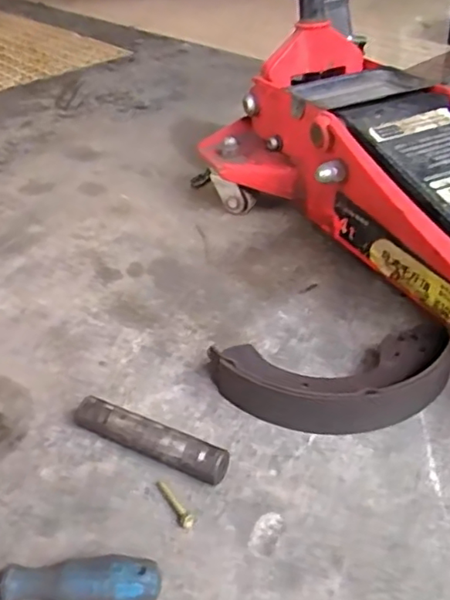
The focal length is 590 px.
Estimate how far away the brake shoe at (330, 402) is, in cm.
48.5
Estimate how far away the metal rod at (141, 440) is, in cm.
44.9
